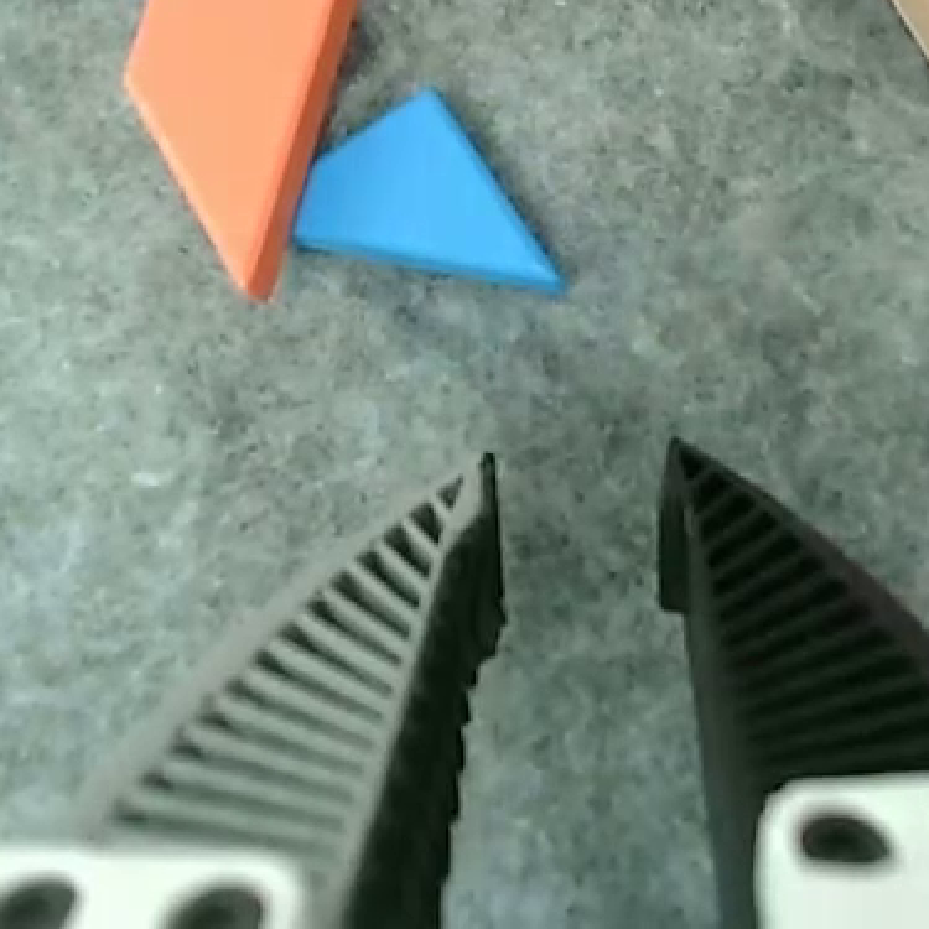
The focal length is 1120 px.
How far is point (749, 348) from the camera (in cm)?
15.3
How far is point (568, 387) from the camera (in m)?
0.152
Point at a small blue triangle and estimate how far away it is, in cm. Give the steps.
Position in the image: (407, 196)
Opposite edges: (427, 267), (454, 119)
Size in the image = √((454 - 427)² + (267 - 119)²) = 150 px
Real size ≈ 2.1 cm
Distance from the camera = focal length × real size / size in the image = 1120 × 2.1 / 150 = 15.7 cm
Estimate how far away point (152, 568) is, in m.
0.149
